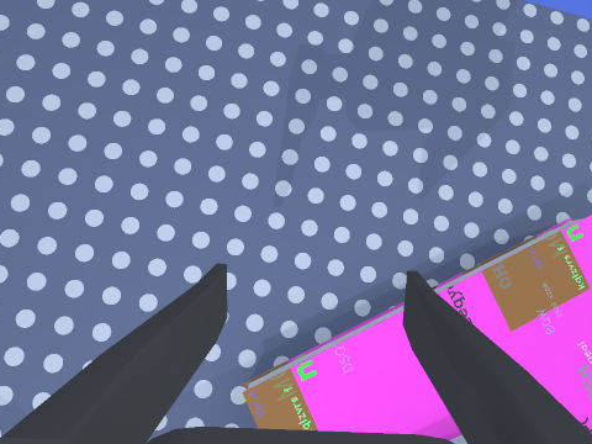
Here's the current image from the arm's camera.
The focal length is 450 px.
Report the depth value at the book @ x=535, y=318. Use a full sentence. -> Looking through the camera, the book @ x=535, y=318 is about 0.226 m away.
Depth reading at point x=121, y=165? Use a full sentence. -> The distance between the lens and point x=121, y=165 is 0.242 m.
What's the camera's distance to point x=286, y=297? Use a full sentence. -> The depth of point x=286, y=297 is 0.239 m.
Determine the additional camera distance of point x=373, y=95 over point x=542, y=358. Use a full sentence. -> Compared with point x=542, y=358, point x=373, y=95 is farther from the lens by 0.037 m.
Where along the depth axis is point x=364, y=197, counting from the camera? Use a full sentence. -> Along the camera's viewing axis, point x=364, y=197 is 0.251 m out.
